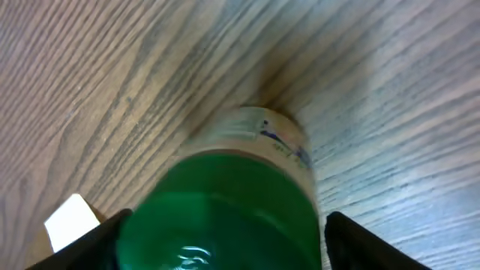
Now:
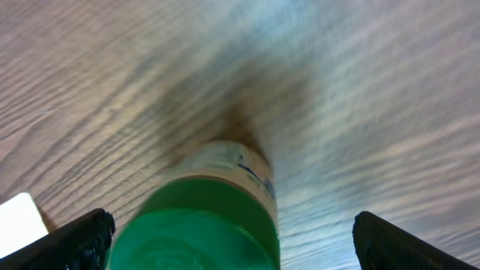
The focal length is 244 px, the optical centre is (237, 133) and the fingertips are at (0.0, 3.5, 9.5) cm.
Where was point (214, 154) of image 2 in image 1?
[233, 123]
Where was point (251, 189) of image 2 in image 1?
[278, 160]
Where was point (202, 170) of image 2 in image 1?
[217, 143]
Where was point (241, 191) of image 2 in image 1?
[265, 164]
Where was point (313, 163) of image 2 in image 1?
[364, 117]
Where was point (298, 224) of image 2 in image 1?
[354, 192]
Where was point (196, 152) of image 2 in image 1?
[214, 124]
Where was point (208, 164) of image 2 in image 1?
[224, 135]
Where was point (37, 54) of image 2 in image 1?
[49, 56]
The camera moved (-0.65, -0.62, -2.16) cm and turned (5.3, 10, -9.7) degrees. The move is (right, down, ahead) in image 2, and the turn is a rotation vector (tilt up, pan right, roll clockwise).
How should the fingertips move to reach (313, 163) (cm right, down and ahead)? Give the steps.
Same point in image 1: (364, 117)
Lens distortion: small
With the camera's turn undone = (364, 117) rotated by (-5.3, -10, 9.7) degrees = (313, 157)
Shift in y = 157 - 163 = -6 px, too small to triangulate
Depth by eye ≈ 16.0 cm
Right of the camera = (x - centre x) * depth / focal length = (313 - 237) * 16.0 / 244 = 5.0 cm
Down from the camera = (y - centre y) * depth / focal length = (163 - 133) * 16.0 / 244 = 2.0 cm
Offset = (right, down, depth) - fingertips = (5.0, 2.0, 16.0) - (0.0, 3.5, 9.5) = (5.0, -1.5, 6.5) cm
Would closing now pinch that exact spot? no
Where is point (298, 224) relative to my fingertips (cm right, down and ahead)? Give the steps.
Same point in image 1: (354, 192)
Lens distortion: small
With the camera's turn undone = (354, 192) rotated by (-5.3, -10, 9.7) degrees = (295, 227)
Shift in x = 295 - 298 = -3 px, too small to triangulate
Depth by eye ≈ 17.2 cm
Right of the camera = (x - centre x) * depth / focal length = (298 - 237) * 17.2 / 244 = 4.3 cm
Down from the camera = (y - centre y) * depth / focal length = (224 - 133) * 17.2 / 244 = 6.4 cm
Offset = (right, down, depth) - fingertips = (4.3, 6.4, 17.2) - (0.0, 3.5, 9.5) = (4.3, 2.9, 7.7) cm
Would closing now pinch that exact spot? no
